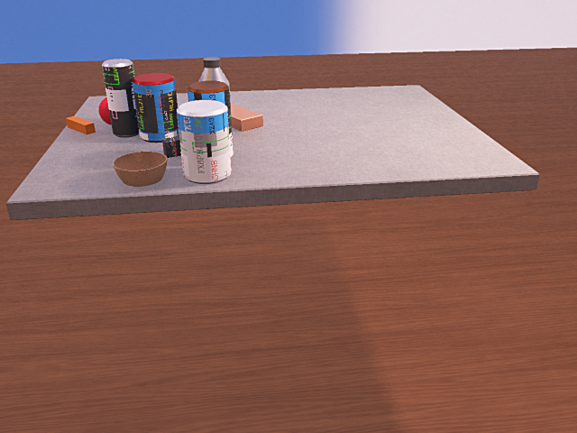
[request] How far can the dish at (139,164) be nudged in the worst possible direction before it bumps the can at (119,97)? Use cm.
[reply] 16
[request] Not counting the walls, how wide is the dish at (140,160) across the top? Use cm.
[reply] 8
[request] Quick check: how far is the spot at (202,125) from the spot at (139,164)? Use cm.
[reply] 15
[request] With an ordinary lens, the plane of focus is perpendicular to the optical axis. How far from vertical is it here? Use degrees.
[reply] 28
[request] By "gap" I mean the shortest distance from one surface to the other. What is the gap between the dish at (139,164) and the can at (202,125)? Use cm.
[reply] 2
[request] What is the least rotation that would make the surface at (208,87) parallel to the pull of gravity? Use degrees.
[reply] 88
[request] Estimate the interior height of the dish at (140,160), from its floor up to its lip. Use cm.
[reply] 3
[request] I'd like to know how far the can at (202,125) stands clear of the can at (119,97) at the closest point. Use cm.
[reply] 20
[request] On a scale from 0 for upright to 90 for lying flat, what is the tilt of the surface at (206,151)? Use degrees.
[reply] 0
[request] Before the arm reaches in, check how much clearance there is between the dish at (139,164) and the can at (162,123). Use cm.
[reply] 12
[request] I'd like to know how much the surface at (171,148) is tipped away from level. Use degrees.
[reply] 90
